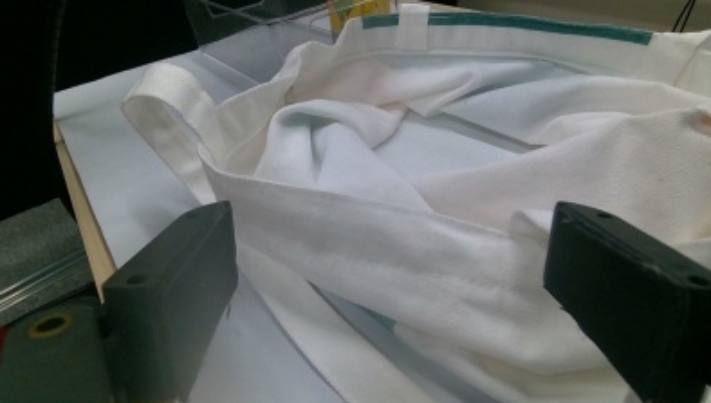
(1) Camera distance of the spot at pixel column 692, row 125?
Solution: 15.3 centimeters
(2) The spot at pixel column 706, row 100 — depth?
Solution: 19.8 centimeters
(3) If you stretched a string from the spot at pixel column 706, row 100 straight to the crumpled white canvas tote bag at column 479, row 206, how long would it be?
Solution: 13.2 centimeters
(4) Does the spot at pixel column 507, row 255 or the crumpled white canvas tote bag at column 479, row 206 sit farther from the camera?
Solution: The crumpled white canvas tote bag at column 479, row 206
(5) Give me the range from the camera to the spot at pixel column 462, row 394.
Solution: 15.8 centimeters
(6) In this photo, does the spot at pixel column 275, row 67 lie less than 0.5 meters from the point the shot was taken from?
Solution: Yes
